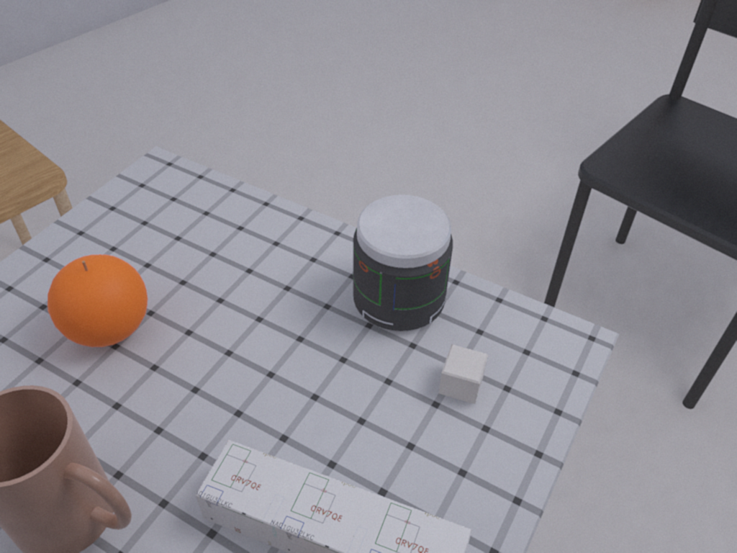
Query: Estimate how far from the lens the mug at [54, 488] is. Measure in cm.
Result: 44.7 centimeters
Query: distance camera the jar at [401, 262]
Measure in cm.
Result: 58.6 centimeters
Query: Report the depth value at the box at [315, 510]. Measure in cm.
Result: 49.0 centimeters
